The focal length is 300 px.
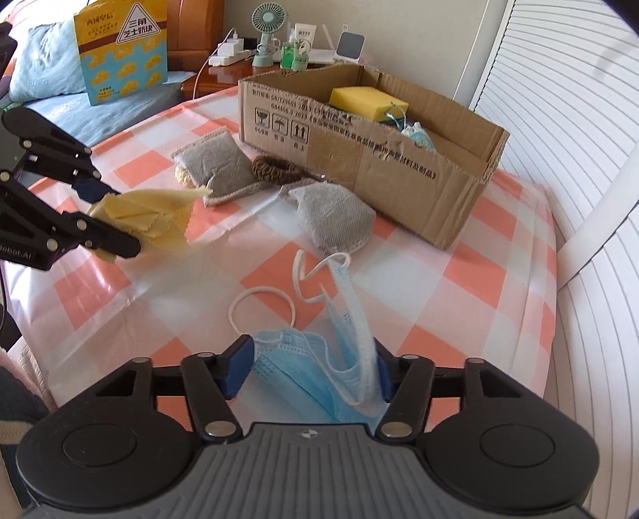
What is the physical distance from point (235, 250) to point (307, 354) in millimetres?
97

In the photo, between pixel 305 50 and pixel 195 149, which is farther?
pixel 305 50

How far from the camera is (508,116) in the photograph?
528mm

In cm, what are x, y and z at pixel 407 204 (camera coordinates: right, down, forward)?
(7.8, -5.6, 22.7)

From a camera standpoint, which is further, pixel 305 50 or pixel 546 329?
pixel 305 50

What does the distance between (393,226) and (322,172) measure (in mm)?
82

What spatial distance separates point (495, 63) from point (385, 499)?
1026mm

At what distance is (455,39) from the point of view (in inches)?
25.11

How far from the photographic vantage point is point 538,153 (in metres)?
0.40

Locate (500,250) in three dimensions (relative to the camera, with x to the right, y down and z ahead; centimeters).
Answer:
(18.9, -2.2, 25.2)

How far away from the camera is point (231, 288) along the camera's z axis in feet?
0.63

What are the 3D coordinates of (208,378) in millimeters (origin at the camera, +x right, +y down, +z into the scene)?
(-32, 33, 85)

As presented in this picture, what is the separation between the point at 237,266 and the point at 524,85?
72.9 cm

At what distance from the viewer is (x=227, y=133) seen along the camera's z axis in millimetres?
267

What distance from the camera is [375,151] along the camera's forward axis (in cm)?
21.5

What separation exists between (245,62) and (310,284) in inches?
33.47

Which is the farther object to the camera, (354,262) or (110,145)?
(110,145)

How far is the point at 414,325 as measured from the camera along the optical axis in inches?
7.57

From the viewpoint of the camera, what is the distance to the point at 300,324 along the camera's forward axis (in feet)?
0.60

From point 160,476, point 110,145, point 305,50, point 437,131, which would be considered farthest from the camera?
point 305,50

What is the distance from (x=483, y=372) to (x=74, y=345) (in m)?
0.22

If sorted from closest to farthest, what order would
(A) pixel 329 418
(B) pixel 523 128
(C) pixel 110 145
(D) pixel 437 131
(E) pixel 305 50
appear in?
(A) pixel 329 418 → (C) pixel 110 145 → (D) pixel 437 131 → (B) pixel 523 128 → (E) pixel 305 50

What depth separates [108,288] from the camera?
177mm
